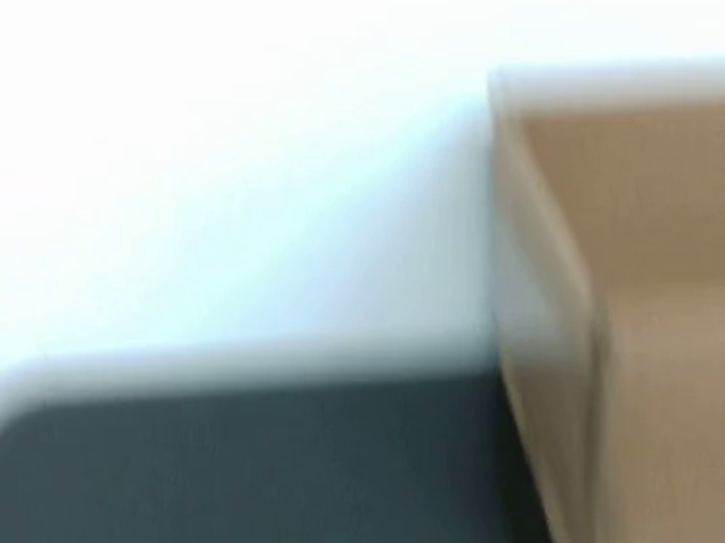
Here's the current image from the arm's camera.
If you measured from the camera, would the spot at (374, 290) or the spot at (675, 447) be closer? spot at (675, 447)
Estimate the distance between the camera and the spot at (397, 306). Report lengths in mm. 644
Camera distance of the spot at (347, 244)? Report lengths in mm. 625
Any idea how far the spot at (374, 290) is from the spot at (347, 244)? Report lengths in mm. 32
Is the camera more than 300mm away from the spot at (606, 190)? yes
